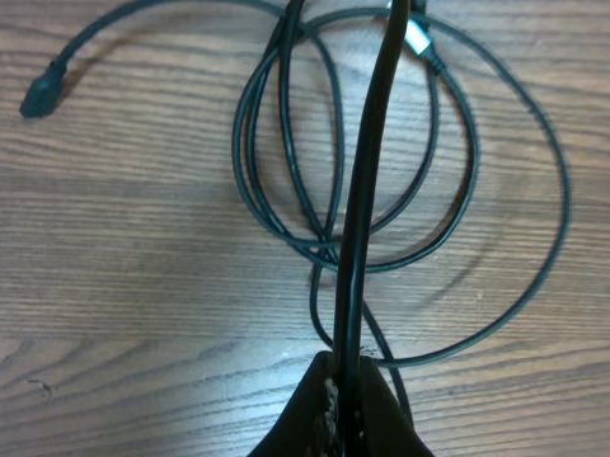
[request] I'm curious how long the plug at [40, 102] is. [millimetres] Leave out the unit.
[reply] 30
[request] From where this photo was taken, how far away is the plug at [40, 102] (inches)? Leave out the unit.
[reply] 7.9
